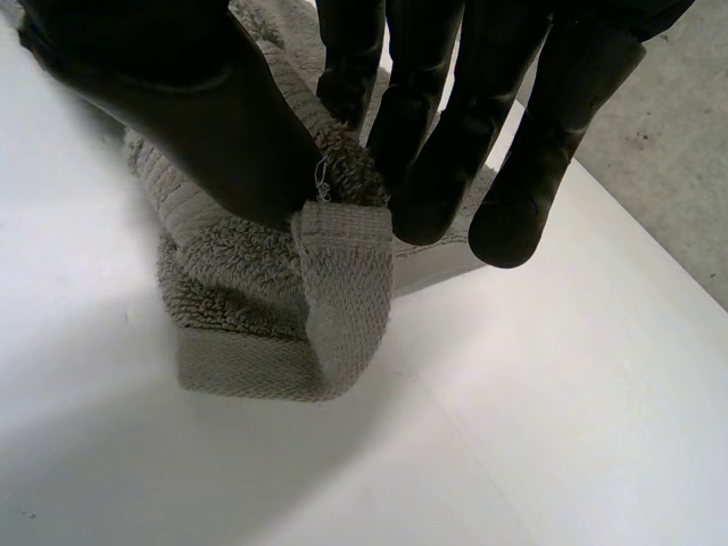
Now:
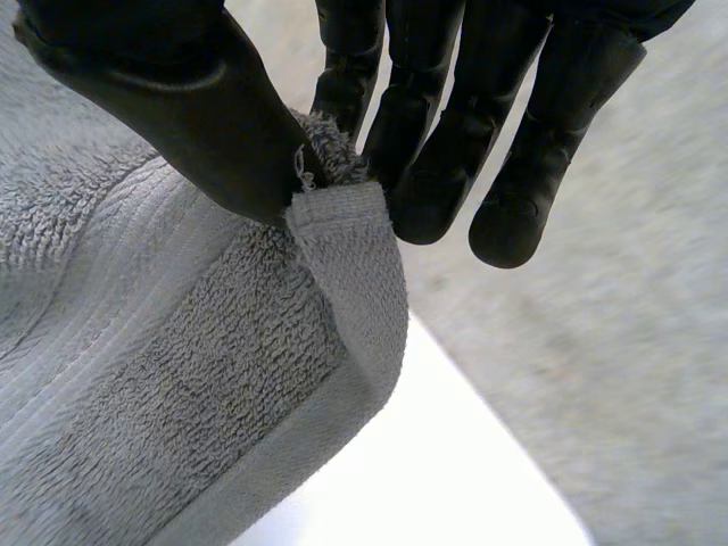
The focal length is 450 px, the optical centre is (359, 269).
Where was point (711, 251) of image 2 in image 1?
out of view
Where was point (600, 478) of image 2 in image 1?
out of view
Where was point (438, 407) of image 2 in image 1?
[661, 277]
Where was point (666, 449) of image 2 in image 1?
out of view
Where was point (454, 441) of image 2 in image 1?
[690, 314]
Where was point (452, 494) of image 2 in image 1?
[713, 365]
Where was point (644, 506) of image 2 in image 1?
out of view
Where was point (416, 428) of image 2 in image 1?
[651, 290]
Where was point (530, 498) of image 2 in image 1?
out of view
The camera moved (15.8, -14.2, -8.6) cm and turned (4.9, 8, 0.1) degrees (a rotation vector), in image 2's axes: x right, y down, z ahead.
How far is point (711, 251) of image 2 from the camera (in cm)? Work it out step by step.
Same point in image 1: out of view, so can't triangulate
Depth ≈ 52.4 cm
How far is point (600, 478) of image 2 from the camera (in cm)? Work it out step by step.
Same point in image 1: out of view, so can't triangulate
Depth ≈ 63.3 cm
